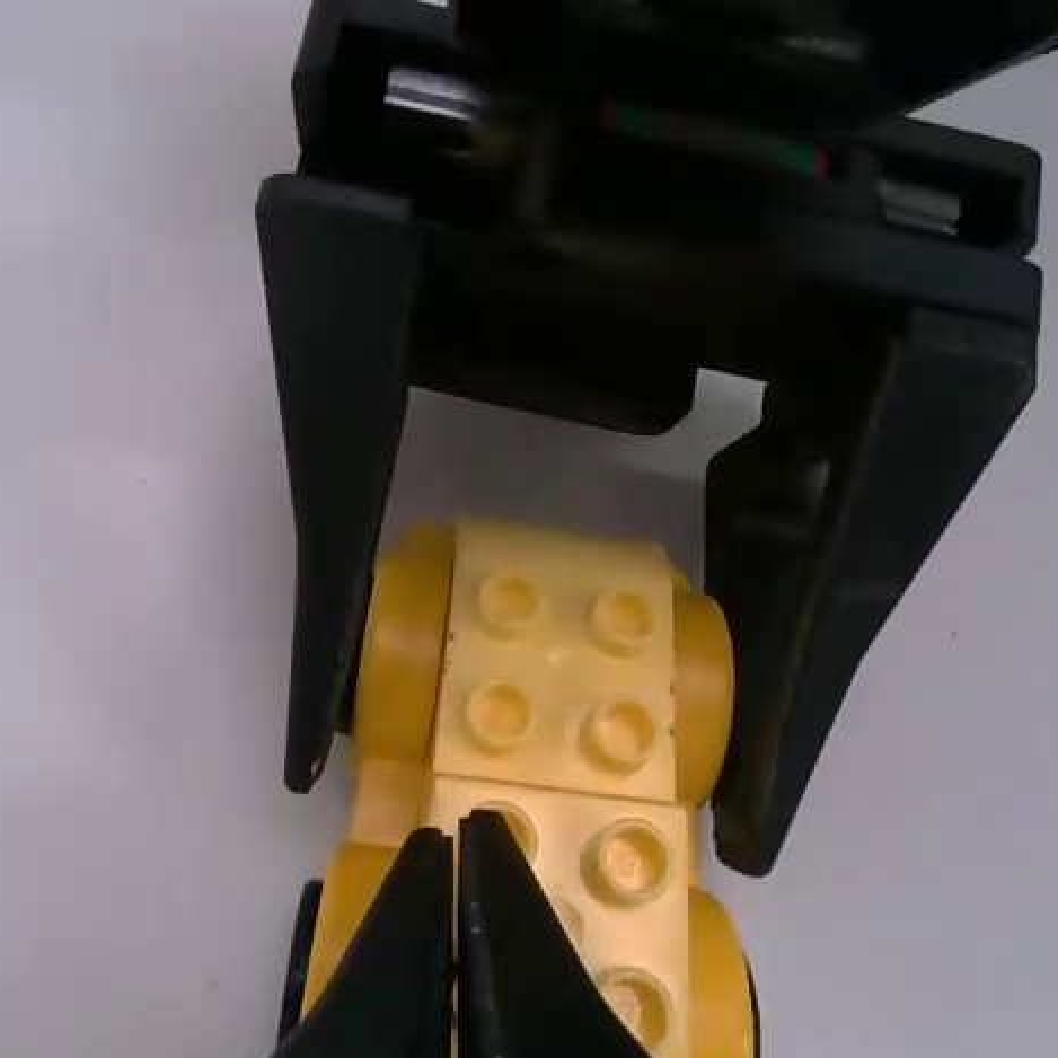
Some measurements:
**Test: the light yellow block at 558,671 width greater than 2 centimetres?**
yes

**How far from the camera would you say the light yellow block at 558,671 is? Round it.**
About 5 inches.

